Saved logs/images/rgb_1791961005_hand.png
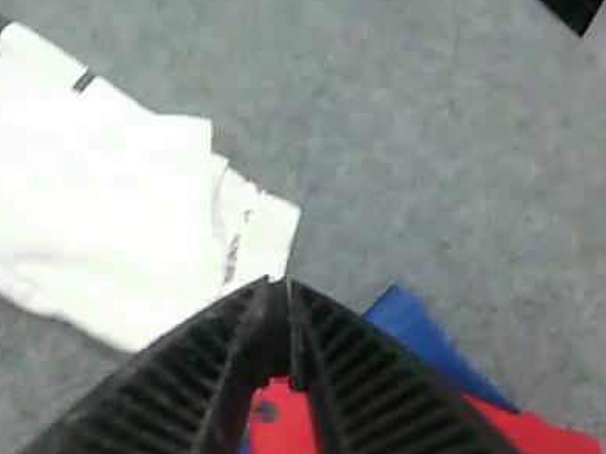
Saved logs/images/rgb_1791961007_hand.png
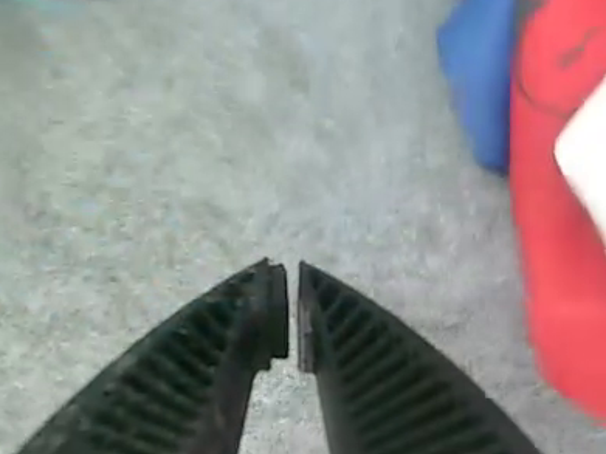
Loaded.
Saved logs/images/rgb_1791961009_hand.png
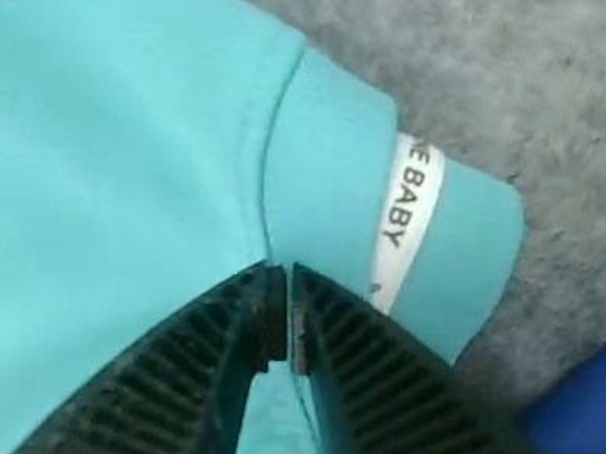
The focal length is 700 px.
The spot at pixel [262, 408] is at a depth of 0.144m.
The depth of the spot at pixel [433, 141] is 0.134m.
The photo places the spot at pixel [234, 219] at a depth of 0.129m.
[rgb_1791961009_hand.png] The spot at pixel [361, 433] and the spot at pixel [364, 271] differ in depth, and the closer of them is the spot at pixel [361, 433].
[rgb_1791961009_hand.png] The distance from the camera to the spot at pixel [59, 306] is 0.138m.
